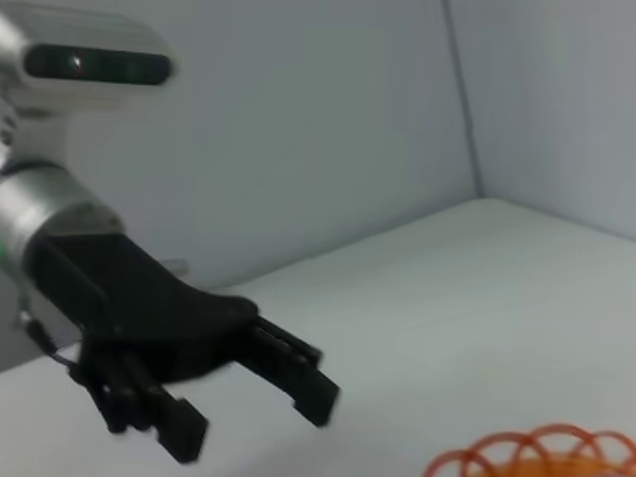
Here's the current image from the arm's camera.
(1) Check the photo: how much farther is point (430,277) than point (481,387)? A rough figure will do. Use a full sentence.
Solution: Taking point (481,387) as the reference, point (430,277) is farther away by 202 mm.
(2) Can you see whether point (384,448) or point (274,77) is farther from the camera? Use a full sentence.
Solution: Between point (384,448) and point (274,77), the one lying at greater depth is point (274,77).
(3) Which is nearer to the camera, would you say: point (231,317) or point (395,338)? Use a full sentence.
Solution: Out of point (231,317) and point (395,338), closest to the camera is point (231,317).
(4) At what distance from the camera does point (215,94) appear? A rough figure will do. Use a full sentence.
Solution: Point (215,94) sits 919 mm from the camera.
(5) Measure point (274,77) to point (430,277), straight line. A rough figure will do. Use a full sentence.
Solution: Taking depth into account, point (274,77) and point (430,277) are 247 mm apart.
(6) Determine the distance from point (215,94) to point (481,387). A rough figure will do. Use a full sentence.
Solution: The vector from point (215,94) to point (481,387) has a length of 409 mm.
